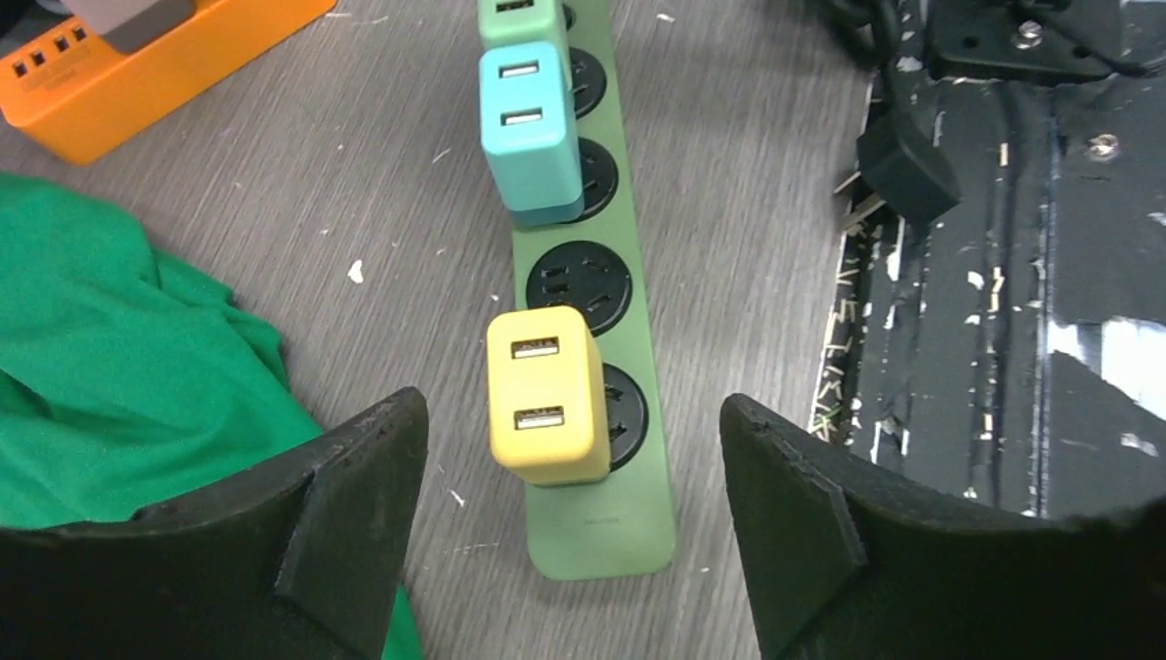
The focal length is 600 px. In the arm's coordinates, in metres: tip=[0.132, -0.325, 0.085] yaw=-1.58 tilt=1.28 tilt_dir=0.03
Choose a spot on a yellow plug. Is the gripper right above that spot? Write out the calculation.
Yellow plug: at (546, 398)
Spot straight below the gripper: (572, 405)
Error right in the picture ≈ -0.006 m
Error up in the picture ≈ 0.001 m
Picture right, in the arm's axes = (cos(yaw), sin(yaw)) = (cos(-1.58), sin(-1.58)) = (-0.009, -1.000)
Picture up, in the arm's axes = (-sin(yaw), cos(yaw)) = (1.000, -0.009)
Move = error right * picture right + error up * picture up = -0.006 * (-0.009, -1.000) + 0.001 * (1.000, -0.009) = (0.001, 0.006) m
Goal = tip + move = (0.132, -0.325) + (0.001, 0.006) = (0.133, -0.319) m
Distance to move = sqrt(0.001^2 + 0.006^2) = 0.006 m
Lined up (within 0.02 m)? 0.006 < 0.02, so yes
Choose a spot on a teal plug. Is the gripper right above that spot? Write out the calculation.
Teal plug: at (527, 127)
Spot straight below the gripper: (572, 405)
Error right in the picture ≈ -0.013 m
Error up in the picture ≈ 0.082 m
Picture right, in the arm's axes = (cos(yaw), sin(yaw)) = (cos(-1.58), sin(-1.58)) = (-0.009, -1.000)
Picture up, in the arm's axes = (-sin(yaw), cos(yaw)) = (1.000, -0.009)
Move = error right * picture right + error up * picture up = -0.013 * (-0.009, -1.000) + 0.082 * (1.000, -0.009) = (0.082, 0.012) m
Goal = tip + move = (0.132, -0.325) + (0.082, 0.012) = (0.214, -0.313) m
Distance to move = sqrt(0.082^2 + 0.012^2) = 0.083 m
Lined up (within 0.02 m)? 0.083 >= 0.02, so no
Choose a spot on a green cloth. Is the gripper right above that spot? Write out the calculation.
Green cloth: at (123, 358)
Spot straight below the gripper: (572, 405)
Error right in the picture ≈ -0.160 m
Error up in the picture ≈ 0.031 m
Picture right, in the arm's axes = (cos(yaw), sin(yaw)) = (cos(-1.58), sin(-1.58)) = (-0.009, -1.000)
Picture up, in the arm's axes = (-sin(yaw), cos(yaw)) = (1.000, -0.009)
Move = error right * picture right + error up * picture up = -0.160 * (-0.009, -1.000) + 0.031 * (1.000, -0.009) = (0.032, 0.160) m
Goal = tip + move = (0.132, -0.325) + (0.032, 0.160) = (0.164, -0.165) m
Distance to move = sqrt(0.032^2 + 0.160^2) = 0.163 m
Lined up (within 0.02 m)? 0.163 >= 0.02, so no
